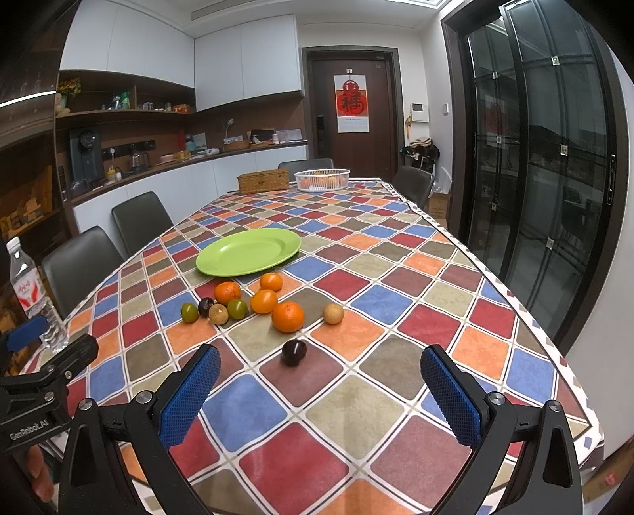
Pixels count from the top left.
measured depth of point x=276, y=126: 2.08 metres.
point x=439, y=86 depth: 1.55 metres.
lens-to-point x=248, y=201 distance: 0.99 metres.
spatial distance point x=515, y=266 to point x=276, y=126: 2.36 metres.
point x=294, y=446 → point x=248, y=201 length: 0.99 metres.
